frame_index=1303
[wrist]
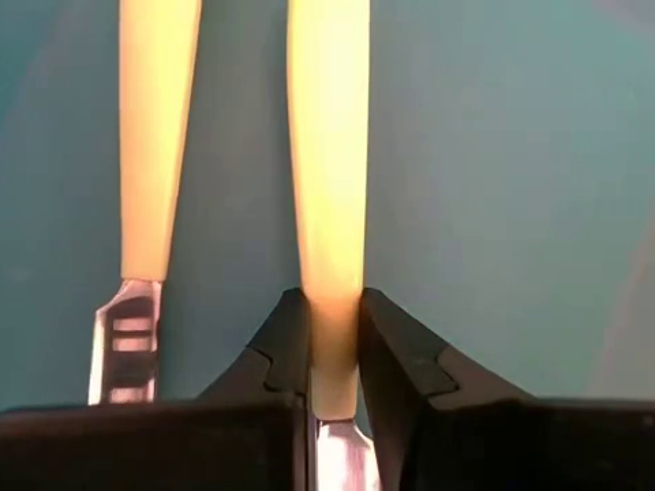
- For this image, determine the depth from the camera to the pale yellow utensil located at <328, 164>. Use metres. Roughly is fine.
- It's roughly 0.10 metres from the lens.
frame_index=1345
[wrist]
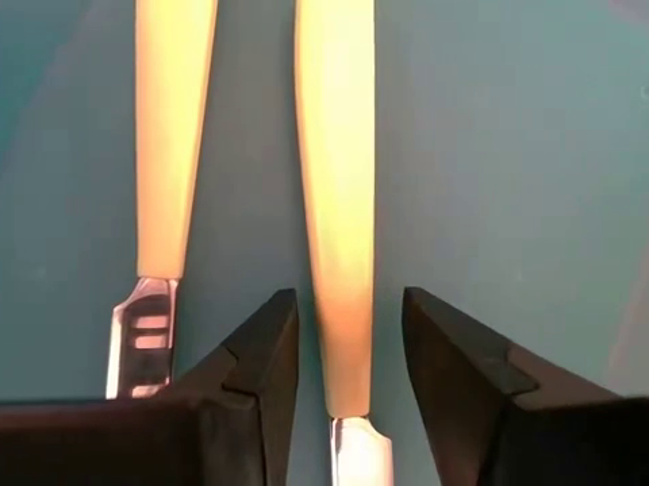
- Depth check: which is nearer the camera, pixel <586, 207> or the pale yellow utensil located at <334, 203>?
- That's the pale yellow utensil located at <334, 203>.
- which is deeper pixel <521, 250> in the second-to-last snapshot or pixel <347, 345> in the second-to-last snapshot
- I think pixel <521, 250> in the second-to-last snapshot.
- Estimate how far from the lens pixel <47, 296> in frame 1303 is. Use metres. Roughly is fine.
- Roughly 0.10 metres from the viewpoint.
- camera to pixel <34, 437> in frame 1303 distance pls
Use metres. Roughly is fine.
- 0.03 metres from the camera.
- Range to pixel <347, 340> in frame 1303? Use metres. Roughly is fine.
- Depth: 0.10 metres.
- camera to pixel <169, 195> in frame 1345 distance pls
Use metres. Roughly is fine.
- The camera is 0.10 metres from pixel <169, 195> in frame 1345.
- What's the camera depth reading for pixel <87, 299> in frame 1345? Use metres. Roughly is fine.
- Depth: 0.11 metres.
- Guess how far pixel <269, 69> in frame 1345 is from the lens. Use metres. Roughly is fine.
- It's 0.12 metres away.
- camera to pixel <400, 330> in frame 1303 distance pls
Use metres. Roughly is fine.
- About 0.08 metres.
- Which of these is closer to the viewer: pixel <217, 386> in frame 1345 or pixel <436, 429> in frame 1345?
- That's pixel <217, 386> in frame 1345.
